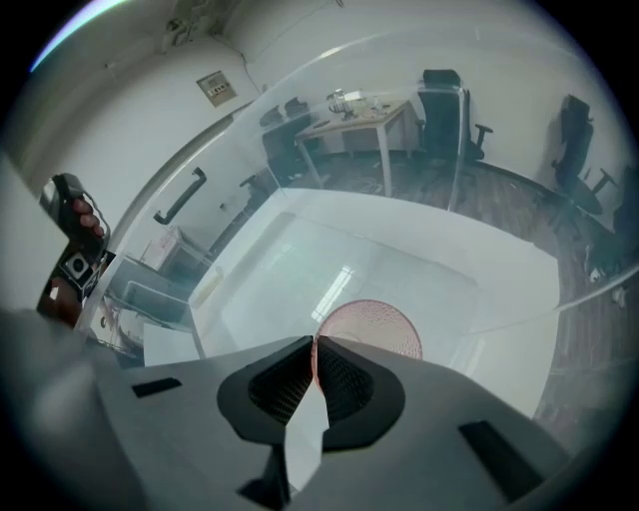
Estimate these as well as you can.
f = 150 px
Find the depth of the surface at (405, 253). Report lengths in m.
0.258 m, roughly.

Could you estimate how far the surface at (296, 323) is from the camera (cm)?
The surface at (296, 323) sits about 27.4 cm away.

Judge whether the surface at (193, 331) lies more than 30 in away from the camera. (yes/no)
No

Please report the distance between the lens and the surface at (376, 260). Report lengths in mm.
Approximately 275 mm.

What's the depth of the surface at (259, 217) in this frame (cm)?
Around 54.2 cm.

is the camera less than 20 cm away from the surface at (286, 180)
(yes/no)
No

